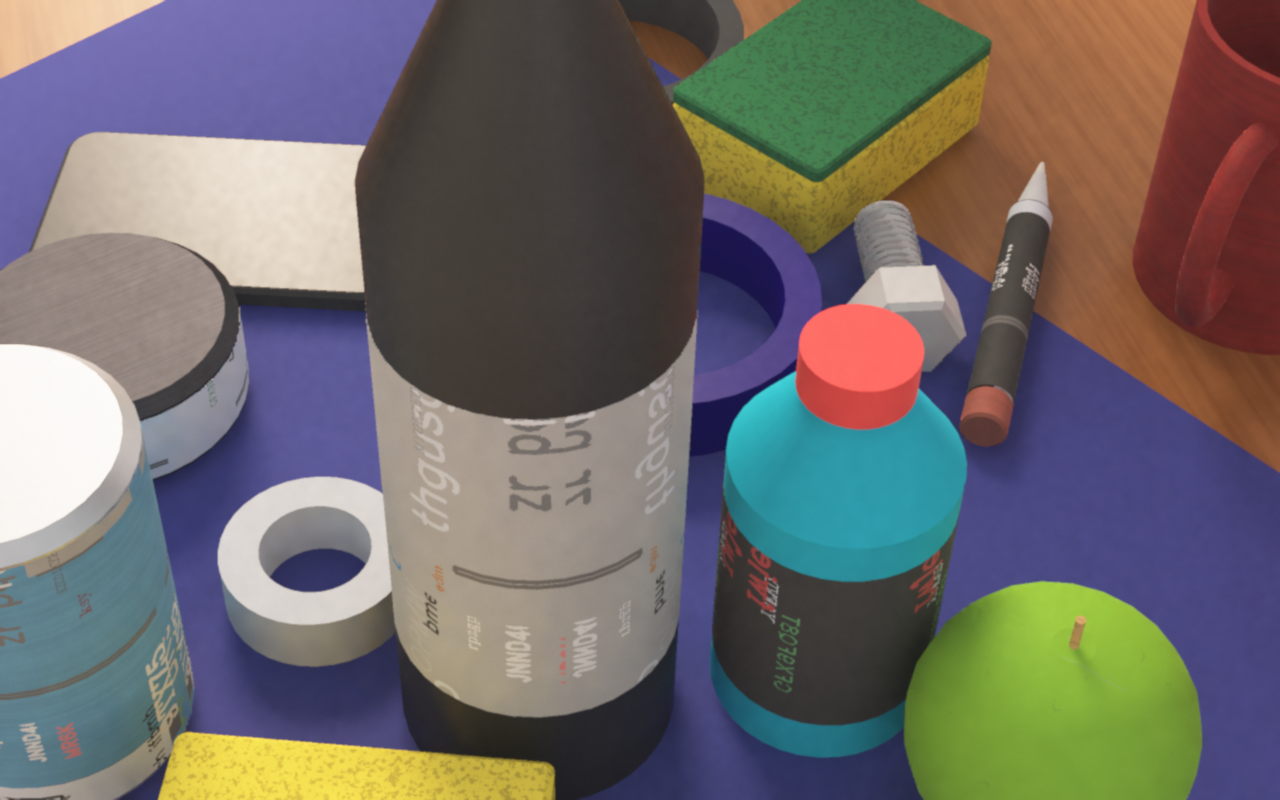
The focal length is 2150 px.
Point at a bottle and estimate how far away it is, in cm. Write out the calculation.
Pixel: (834, 539)
Opposite edges: (720, 519), (953, 541)
Apparent size = sqrt((953 - 720)**2 + (541 - 519)**2) = 234 px
Physical size ~ 5.9 cm
Depth = focal length * physical size / apparent size = 2150 * 5.9 / 234 = 54.2 cm
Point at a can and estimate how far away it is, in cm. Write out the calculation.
Pixel: (139, 332)
Opposite edges: (42, 247), (236, 419)
Apparent size = sqrt((236 - 42)**2 + (419 - 247)**2) = 259 px
Physical size ~ 8.3 cm
Depth = focal length * physical size / apparent size = 2150 * 8.3 / 259 = 68.9 cm
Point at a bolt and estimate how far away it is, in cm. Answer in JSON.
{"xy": [905, 280], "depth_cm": 67.6}
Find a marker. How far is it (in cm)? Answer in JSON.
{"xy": [1008, 317], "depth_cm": 68.9}
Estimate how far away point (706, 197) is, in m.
0.713
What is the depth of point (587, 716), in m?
0.551
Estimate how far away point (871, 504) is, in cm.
52.3
